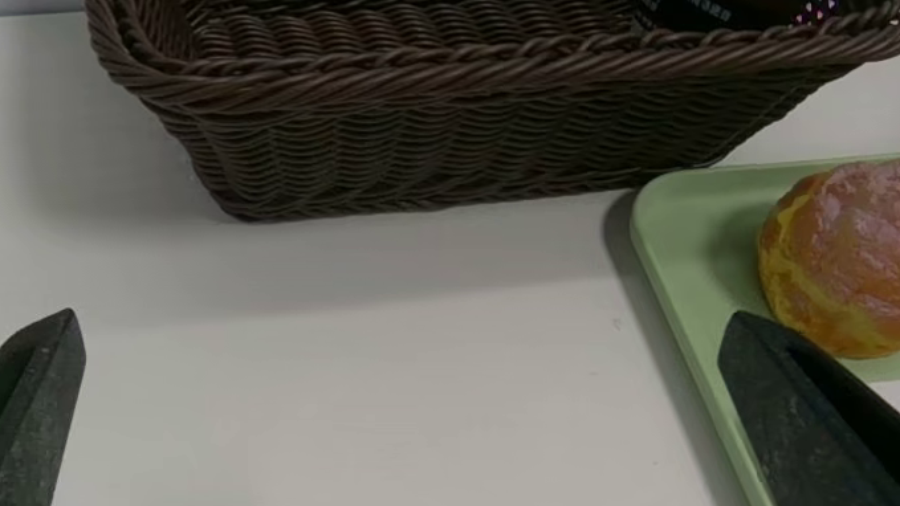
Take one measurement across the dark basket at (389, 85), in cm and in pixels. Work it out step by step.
Actual span ≈ 26.7 cm
Edge pixels: (97, 54), (899, 54)
Span in the image = 899 - 97 = 802 px
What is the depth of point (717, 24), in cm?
31.9
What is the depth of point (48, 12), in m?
0.442
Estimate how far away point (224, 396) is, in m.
0.311
